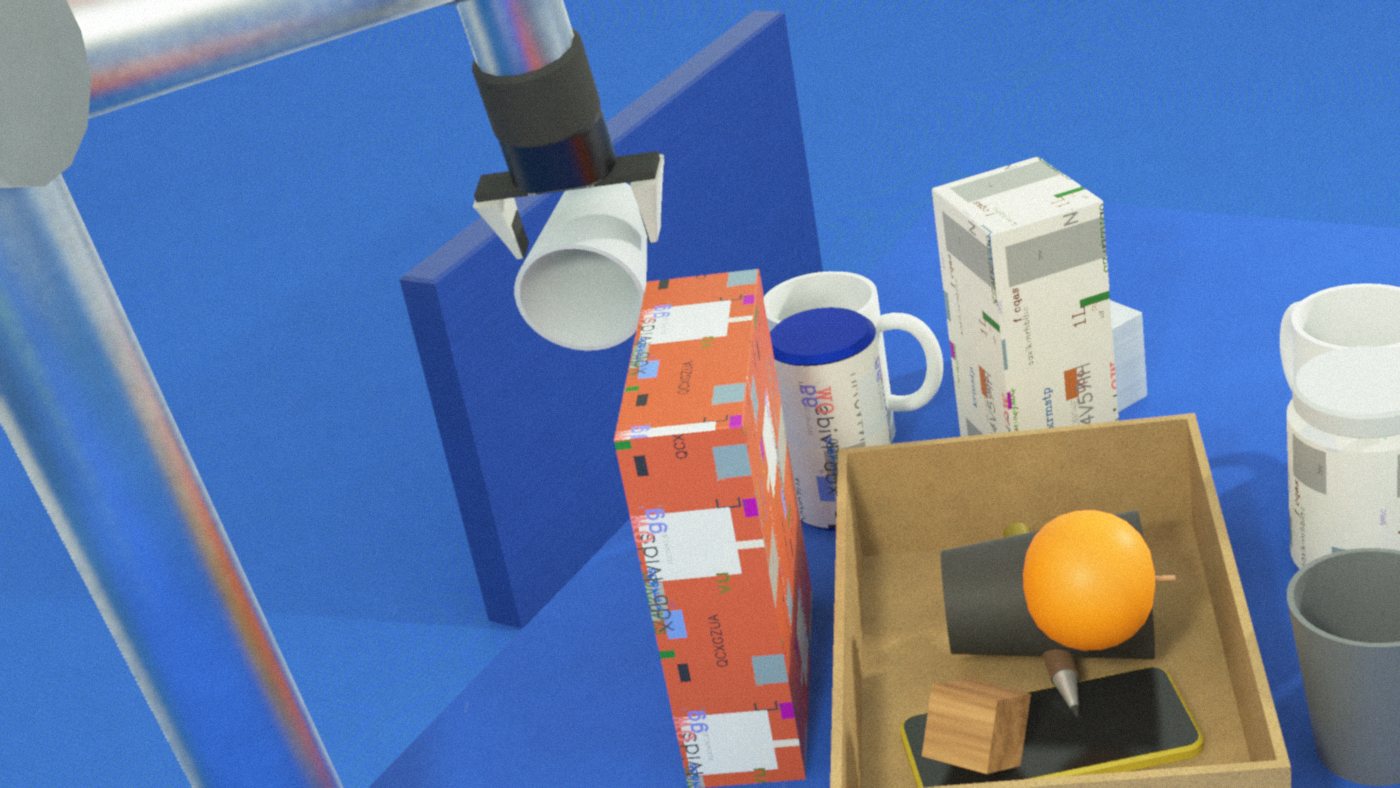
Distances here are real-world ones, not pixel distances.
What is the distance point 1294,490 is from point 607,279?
411 mm

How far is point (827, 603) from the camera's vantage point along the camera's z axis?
1.172 m

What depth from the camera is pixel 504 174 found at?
3.855 feet

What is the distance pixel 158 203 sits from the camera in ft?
13.357

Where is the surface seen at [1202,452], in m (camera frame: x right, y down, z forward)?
(0.271, 0.032, 1.107)

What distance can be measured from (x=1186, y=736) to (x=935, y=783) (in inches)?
4.94

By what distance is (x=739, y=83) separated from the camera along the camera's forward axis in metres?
2.874

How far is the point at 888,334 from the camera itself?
4.717 ft

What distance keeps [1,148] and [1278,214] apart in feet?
9.370

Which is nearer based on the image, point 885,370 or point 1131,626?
point 1131,626

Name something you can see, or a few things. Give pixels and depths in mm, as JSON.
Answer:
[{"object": "box", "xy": [1026, 300], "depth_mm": 1160}, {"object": "cup", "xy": [584, 280], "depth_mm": 1221}]

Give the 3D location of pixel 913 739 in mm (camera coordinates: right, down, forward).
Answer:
(108, 175, 1039)

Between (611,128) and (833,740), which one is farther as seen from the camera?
(611,128)

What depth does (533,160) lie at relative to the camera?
113.3cm

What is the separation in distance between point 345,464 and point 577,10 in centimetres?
194.3

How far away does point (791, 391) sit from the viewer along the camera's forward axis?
1.189m

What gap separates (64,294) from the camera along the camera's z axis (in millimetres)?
681

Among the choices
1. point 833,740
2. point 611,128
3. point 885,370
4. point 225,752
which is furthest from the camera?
point 611,128
